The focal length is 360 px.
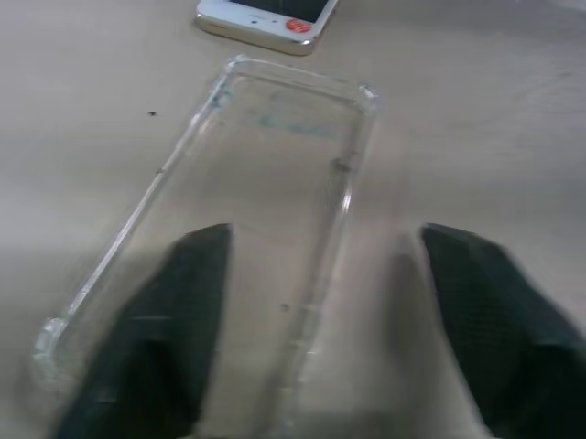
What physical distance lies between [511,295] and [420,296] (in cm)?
3.4

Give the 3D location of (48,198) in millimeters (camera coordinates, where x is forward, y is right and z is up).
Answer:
(104, -72, 7)

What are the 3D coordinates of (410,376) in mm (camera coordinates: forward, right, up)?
(86, 28, -38)

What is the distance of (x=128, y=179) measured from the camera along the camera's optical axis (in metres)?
0.111

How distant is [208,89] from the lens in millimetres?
137

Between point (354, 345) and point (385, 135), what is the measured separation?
0.075m

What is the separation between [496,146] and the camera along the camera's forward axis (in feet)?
0.420

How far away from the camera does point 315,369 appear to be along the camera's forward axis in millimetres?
87

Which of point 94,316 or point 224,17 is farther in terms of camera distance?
point 224,17

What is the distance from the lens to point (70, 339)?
8.6 centimetres

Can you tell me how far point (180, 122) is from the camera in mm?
126

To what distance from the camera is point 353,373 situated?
8.7 cm

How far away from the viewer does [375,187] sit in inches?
4.62

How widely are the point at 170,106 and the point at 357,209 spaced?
0.250 feet

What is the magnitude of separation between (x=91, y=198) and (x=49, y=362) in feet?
0.152

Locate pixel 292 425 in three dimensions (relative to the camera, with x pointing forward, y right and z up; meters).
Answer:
(0.080, 0.000, -0.046)

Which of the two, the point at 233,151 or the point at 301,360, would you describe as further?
the point at 233,151

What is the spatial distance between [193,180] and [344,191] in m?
0.048

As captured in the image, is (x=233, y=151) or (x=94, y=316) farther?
(x=233, y=151)

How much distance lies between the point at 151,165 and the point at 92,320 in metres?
0.050

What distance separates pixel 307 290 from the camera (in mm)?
98
